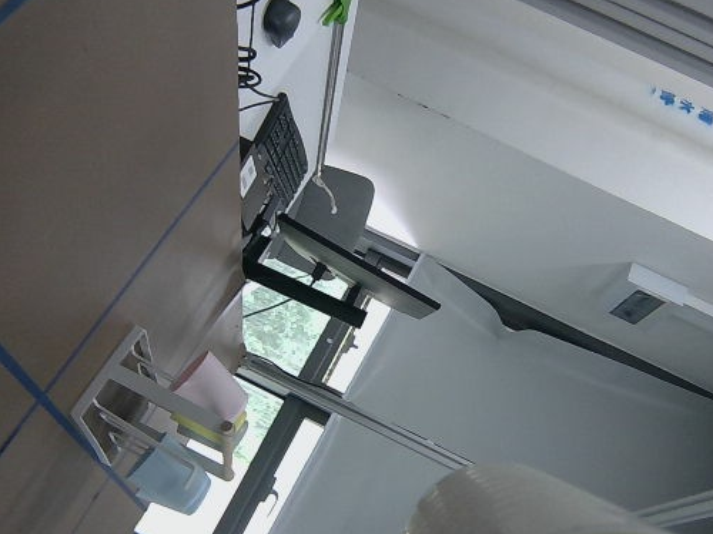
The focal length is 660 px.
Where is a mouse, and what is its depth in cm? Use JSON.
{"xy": [283, 16], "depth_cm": 102.9}
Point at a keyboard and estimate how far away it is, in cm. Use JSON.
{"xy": [280, 151], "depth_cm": 137.3}
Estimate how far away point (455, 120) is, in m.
2.402
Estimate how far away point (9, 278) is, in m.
0.524
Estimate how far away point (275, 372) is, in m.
1.527
